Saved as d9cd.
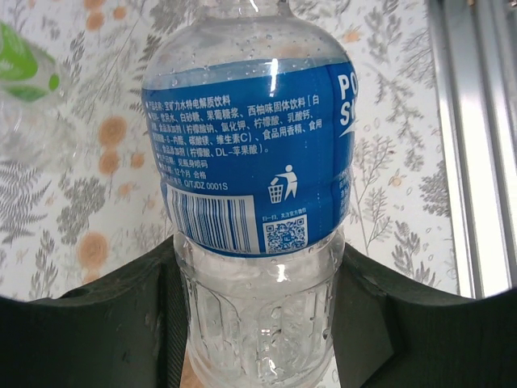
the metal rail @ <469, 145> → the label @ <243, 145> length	12.3 inches
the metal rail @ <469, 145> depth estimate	11.8 inches
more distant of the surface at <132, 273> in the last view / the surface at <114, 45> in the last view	the surface at <114, 45> in the last view
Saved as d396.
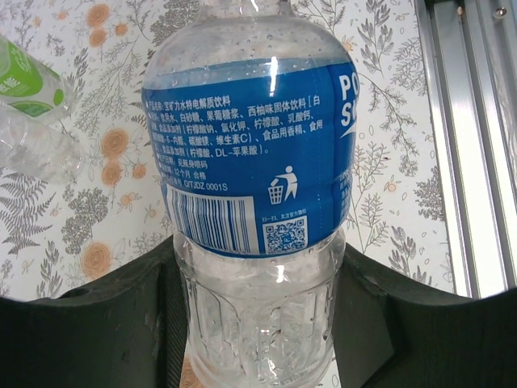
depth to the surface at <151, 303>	3.4 inches
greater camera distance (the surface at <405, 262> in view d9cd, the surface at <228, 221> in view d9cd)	the surface at <405, 262> in view d9cd
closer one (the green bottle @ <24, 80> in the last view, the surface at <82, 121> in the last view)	the green bottle @ <24, 80> in the last view
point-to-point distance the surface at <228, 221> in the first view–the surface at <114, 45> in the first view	17.3 inches
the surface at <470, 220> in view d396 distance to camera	11.5 inches
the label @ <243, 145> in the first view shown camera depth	2.8 inches
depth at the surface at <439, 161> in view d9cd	11.9 inches
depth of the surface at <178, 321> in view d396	4.2 inches
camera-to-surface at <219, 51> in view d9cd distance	2.9 inches
